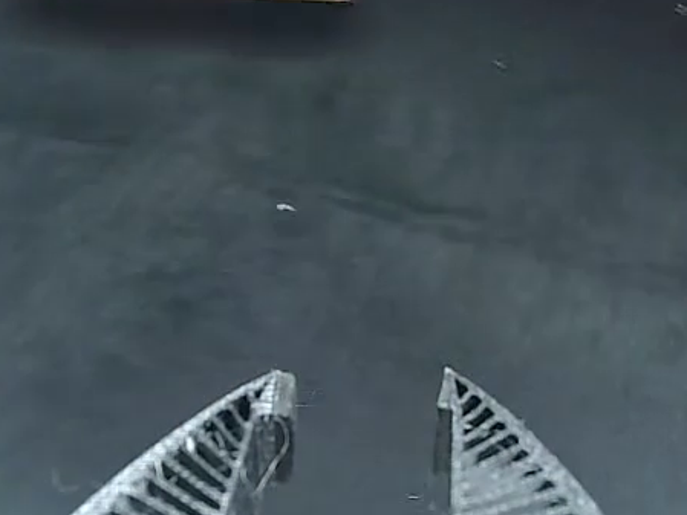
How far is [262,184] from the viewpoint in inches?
12.04

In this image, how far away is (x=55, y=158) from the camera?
316 mm

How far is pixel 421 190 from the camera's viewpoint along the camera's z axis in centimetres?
30.3

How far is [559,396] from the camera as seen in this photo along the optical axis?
268 millimetres

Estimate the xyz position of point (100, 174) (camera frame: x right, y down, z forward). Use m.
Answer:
(-0.109, -0.037, 0.310)

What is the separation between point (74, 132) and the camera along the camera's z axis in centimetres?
31.8

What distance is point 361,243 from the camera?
0.294 metres

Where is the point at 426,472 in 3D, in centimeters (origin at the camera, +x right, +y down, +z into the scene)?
(3.1, 8.1, 25.9)

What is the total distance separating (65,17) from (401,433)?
0.255m

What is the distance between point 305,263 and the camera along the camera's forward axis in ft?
0.956

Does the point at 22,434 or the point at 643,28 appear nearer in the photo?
the point at 22,434

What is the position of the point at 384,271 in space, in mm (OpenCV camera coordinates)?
(17, 6, 289)

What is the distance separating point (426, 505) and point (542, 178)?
146mm

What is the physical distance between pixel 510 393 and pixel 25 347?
0.647 feet

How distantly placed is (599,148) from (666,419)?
4.62 inches

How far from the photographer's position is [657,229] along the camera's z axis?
29.3 centimetres

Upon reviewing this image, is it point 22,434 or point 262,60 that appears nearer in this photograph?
point 22,434

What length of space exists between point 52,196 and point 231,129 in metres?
0.086

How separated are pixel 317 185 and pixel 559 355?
4.83 inches

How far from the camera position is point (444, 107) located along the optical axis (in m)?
0.318

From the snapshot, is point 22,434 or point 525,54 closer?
point 22,434
